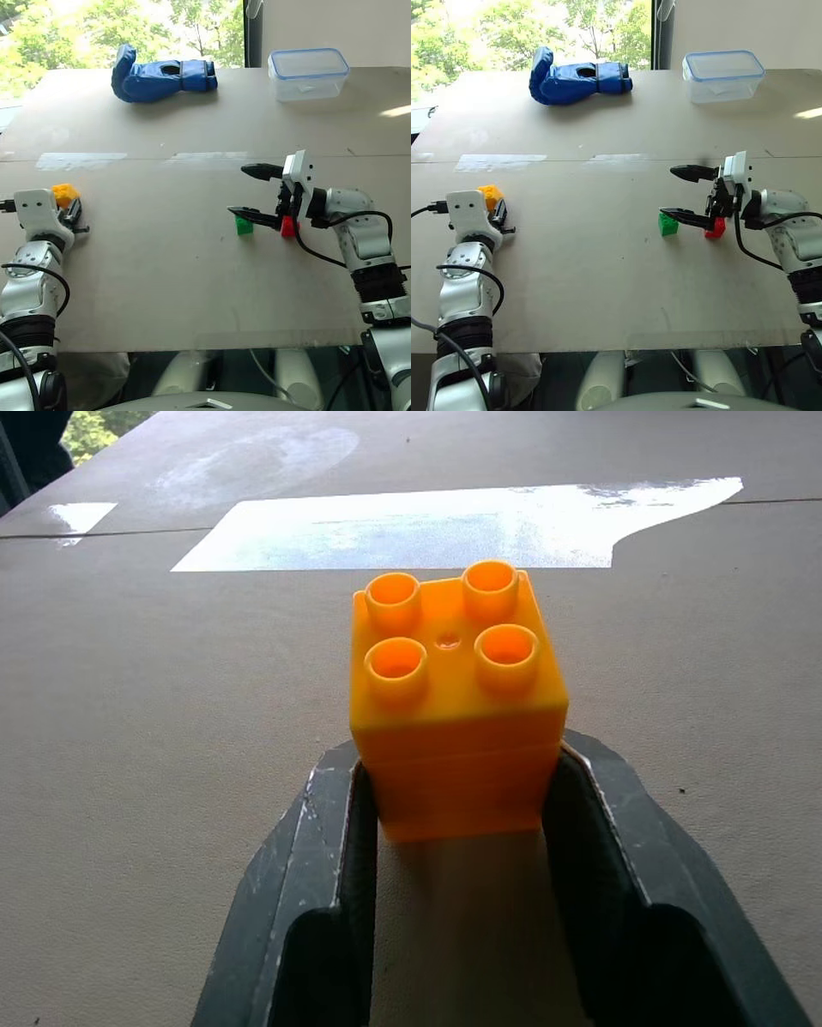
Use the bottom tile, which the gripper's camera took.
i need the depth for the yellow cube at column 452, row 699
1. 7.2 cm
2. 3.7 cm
1. 7.2 cm

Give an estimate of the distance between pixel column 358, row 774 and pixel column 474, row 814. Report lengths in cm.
2.2 cm

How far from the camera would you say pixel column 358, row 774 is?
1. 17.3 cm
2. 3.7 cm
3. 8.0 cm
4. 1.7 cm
3. 8.0 cm

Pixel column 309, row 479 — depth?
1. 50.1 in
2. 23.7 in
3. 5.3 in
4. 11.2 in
4. 11.2 in

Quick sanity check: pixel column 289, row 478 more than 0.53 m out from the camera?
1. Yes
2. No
2. No

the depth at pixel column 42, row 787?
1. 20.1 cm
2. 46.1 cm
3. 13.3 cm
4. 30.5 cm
3. 13.3 cm

